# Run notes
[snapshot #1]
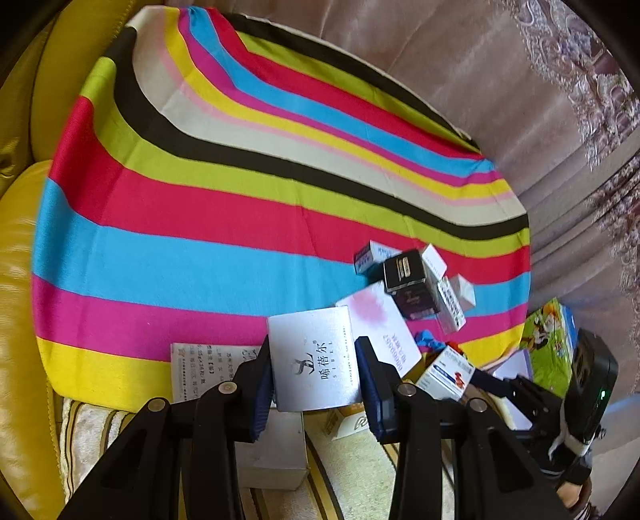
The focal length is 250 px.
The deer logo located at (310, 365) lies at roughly ninety-four millimetres from the camera.
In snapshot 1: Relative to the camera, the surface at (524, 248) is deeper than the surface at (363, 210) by ninety-nine millimetres.
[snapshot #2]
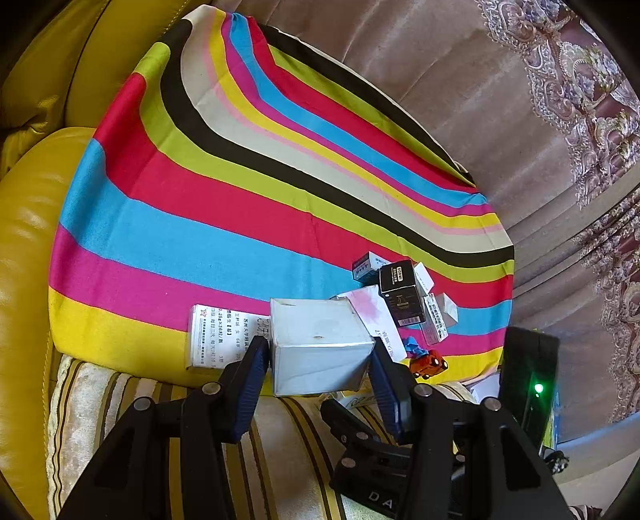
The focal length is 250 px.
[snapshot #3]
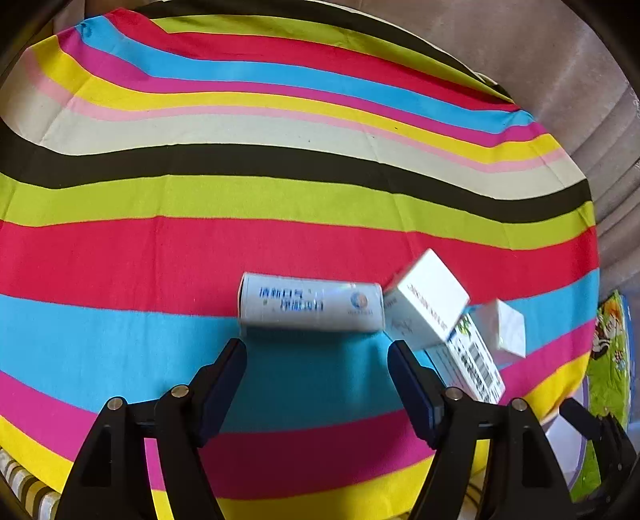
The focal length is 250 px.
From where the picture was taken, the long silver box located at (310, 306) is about one hundred ten millimetres away.
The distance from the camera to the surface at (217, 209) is one hundred fifty-eight millimetres.
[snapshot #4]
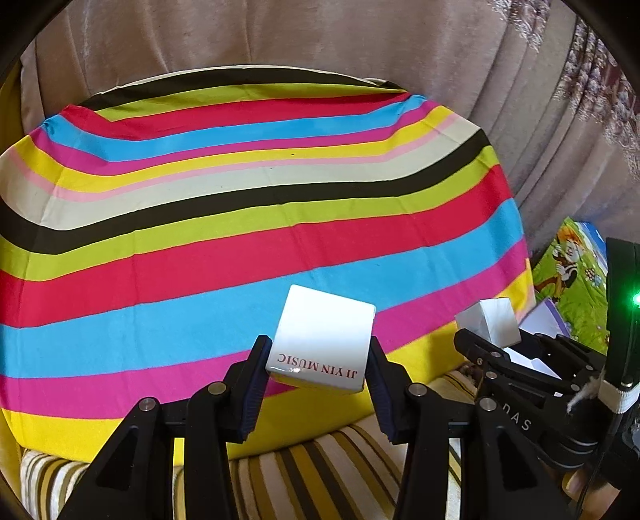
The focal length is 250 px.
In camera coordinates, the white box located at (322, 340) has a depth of ninety-nine millimetres.
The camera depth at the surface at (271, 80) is four hundred eight millimetres.
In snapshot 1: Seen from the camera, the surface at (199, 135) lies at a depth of two hundred fifty-one millimetres.
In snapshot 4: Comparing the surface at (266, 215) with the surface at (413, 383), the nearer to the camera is the surface at (413, 383).
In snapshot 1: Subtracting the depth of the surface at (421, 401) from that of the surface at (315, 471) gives fifty-one millimetres.
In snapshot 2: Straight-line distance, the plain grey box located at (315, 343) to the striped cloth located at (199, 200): two hundred one millimetres.
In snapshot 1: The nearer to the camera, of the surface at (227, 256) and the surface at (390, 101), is the surface at (227, 256).
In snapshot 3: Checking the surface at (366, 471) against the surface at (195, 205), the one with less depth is the surface at (366, 471).
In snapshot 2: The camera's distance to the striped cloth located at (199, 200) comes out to two hundred twenty-five millimetres.
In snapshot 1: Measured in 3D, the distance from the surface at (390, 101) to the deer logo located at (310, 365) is six hundred twenty-three millimetres.
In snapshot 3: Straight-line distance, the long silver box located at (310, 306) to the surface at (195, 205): one hundred fourteen millimetres.
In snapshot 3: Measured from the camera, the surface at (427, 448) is one hundred twenty-four millimetres away.
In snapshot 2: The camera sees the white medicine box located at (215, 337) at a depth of one hundred forty-three millimetres.
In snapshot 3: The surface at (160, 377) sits one hundred six millimetres from the camera.
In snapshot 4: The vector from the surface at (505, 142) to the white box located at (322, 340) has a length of nine hundred forty-seven millimetres.
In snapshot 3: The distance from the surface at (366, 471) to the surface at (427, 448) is forty-eight millimetres.
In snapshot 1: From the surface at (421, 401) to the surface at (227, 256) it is one hundred ninety-one millimetres.
